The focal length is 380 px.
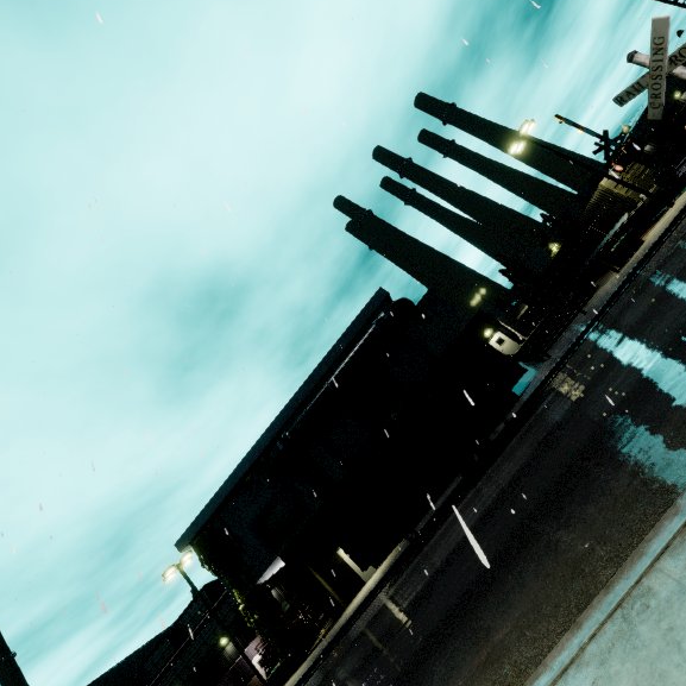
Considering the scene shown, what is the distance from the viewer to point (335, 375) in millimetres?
24070

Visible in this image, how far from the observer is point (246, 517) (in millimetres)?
25349

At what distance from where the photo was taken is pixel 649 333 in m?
9.50

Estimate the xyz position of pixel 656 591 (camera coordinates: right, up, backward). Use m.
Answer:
(2.49, -1.98, -3.10)

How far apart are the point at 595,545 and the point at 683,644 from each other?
2.59m

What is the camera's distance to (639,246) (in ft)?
73.4

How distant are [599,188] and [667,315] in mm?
21543

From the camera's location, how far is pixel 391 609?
12836 mm

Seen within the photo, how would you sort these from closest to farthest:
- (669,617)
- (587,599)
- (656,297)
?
(669,617) < (587,599) < (656,297)

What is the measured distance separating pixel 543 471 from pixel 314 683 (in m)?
14.3

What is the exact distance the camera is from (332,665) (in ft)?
49.6

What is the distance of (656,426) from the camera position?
18.9ft

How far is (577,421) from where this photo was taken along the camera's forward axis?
954cm

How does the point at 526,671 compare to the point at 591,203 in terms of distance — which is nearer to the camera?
the point at 526,671

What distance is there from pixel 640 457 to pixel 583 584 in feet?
6.90

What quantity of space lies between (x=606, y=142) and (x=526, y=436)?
16.4 m

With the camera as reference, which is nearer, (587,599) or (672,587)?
(672,587)

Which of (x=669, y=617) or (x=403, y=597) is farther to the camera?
(x=403, y=597)

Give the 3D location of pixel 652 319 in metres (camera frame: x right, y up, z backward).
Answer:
(8.12, 0.62, -10.25)

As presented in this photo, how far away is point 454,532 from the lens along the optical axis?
12.8m

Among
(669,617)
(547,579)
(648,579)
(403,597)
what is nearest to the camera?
(669,617)

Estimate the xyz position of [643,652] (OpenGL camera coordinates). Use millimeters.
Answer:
(2162, -2228, -2797)

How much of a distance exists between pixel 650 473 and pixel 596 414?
159 inches
